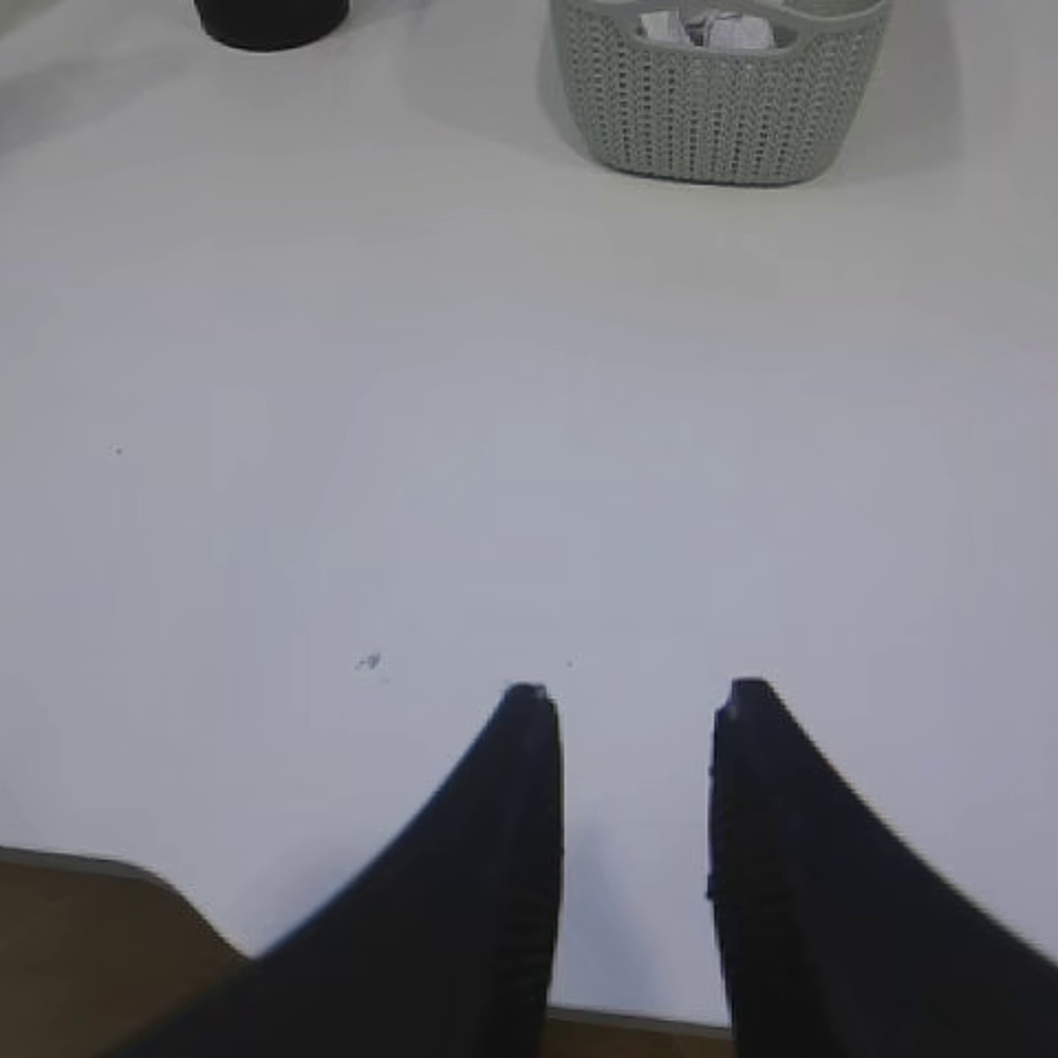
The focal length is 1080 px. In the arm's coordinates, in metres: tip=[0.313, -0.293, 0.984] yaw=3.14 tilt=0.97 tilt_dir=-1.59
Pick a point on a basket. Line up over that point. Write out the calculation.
Basket: pixel (677, 111)
Where the gripper would land: (605, 972)
Offset right in the picture: about 0.032 m
Offset up in the picture: about 0.343 m
Picture right, in the arm's axes = (cos(yaw), sin(yaw)) = (cos(3.14), sin(3.14)) = (-1.000, 0.002)
Picture up, in the arm's axes = (-sin(yaw), cos(yaw)) = (-0.002, -1.000)
Move = offset right * picture right + offset up * picture up = 0.032 * (-1.000, 0.002) + 0.343 * (-0.002, -1.000) = (-0.033, -0.343) m
Goal = tip + move = (0.313, -0.293) + (-0.033, -0.343) = (0.280, -0.636) m
Length of the move = sqrt((-0.033)^2 + (-0.343)^2) = 0.345 m
Lined up before moving (within 0.02 m)? 0.345 >= 0.02, so no
